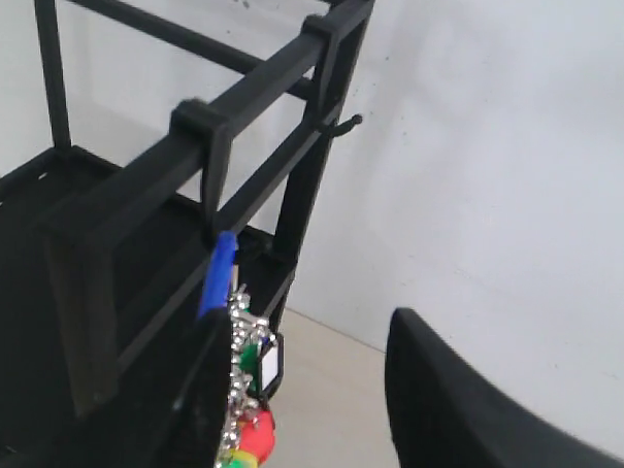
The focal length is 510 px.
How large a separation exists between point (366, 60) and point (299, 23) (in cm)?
5.9

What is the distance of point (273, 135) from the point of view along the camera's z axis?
1.468 feet

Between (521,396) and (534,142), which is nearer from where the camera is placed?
(534,142)

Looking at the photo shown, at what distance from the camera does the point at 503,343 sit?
0.506m

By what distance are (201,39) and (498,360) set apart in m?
0.415

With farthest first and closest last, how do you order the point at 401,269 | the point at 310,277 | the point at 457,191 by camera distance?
the point at 310,277
the point at 401,269
the point at 457,191

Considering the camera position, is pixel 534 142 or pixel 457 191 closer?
pixel 534 142

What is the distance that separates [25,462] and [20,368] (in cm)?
28.5

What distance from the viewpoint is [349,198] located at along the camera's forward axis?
18.09 inches

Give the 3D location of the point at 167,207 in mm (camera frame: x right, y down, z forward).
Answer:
(-117, -22, 414)

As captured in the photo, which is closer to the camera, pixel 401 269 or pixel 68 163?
pixel 68 163

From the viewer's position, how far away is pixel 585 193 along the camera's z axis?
0.379 m

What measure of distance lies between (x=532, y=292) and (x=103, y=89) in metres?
0.438

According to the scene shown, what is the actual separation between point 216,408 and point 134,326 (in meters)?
0.084

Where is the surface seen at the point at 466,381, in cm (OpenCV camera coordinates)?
(2.6, 2.5, 8.6)

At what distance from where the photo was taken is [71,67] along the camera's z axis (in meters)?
0.481

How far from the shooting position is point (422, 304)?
51.1cm

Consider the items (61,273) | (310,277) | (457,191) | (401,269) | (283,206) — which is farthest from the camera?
(310,277)

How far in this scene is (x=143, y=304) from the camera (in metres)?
0.177

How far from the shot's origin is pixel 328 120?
28.2 centimetres

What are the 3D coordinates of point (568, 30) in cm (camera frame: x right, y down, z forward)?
(16.1, -12.8, 31.4)

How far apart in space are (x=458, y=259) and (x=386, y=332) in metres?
0.139

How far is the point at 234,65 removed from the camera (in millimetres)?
311
